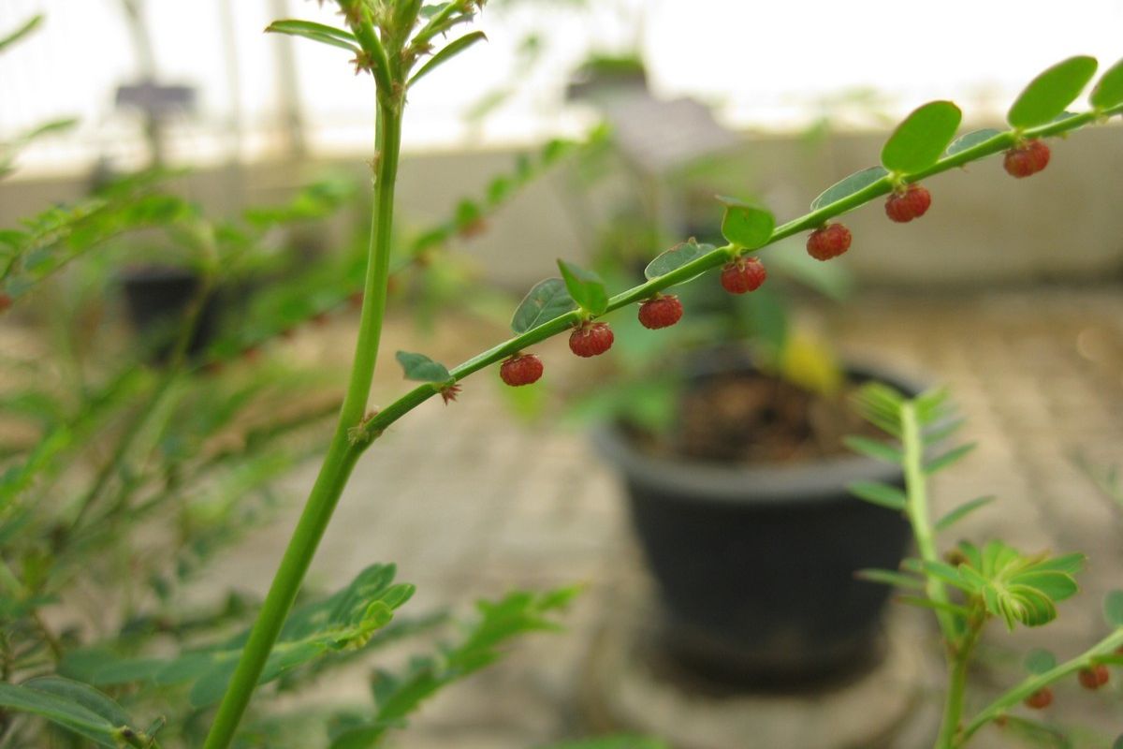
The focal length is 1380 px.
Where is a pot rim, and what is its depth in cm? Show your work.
Location: (758, 474)
Edge pixels: (603, 458), (897, 467)
Apparent span = sqrt((897 - 603)^2 + (467 - 458)^2) = 294 px
True span ≈ 22.0 cm
Depth = focal length * true span / apparent span = 1380 * 22.0 / 294 = 103.3 cm
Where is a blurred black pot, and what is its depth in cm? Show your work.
Location: (764, 553)
Edge pixels: (605, 428), (876, 643)
Apparent span = sqrt((876 - 605)^2 + (643 - 428)^2) = 346 px
True span ≈ 26.6 cm
Depth = focal length * true span / apparent span = 1380 * 26.6 / 346 = 106.1 cm
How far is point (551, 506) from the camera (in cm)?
155.2
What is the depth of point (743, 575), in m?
1.055
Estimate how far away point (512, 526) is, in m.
1.505
